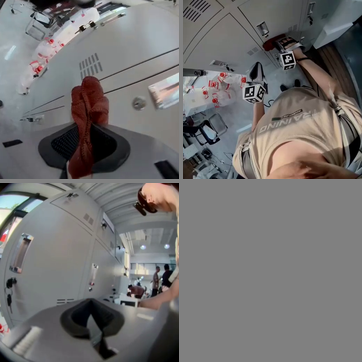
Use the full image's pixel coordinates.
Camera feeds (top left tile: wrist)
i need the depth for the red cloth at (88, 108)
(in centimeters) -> 9.9 cm
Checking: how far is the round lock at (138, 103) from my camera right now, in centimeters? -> 9.6 cm
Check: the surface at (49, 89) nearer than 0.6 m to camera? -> yes
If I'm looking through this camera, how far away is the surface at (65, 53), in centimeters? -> 27.4 cm
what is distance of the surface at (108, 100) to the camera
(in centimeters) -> 12.1 cm
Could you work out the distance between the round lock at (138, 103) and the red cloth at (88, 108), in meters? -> 0.082 m
